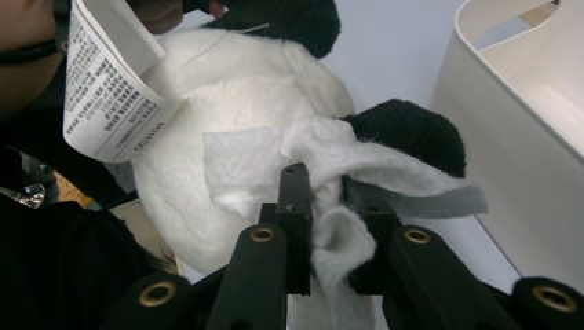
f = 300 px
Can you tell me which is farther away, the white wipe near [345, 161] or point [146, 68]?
Point [146, 68] is the more distant one.
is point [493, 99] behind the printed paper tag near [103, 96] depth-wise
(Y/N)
Y
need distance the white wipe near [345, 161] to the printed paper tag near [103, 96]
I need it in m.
Straight line: 0.115 meters.
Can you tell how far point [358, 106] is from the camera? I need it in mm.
Looks like 370 millimeters.
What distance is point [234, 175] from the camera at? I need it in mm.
Close to 118 millimeters.
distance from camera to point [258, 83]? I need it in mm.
Maybe 148 millimeters.
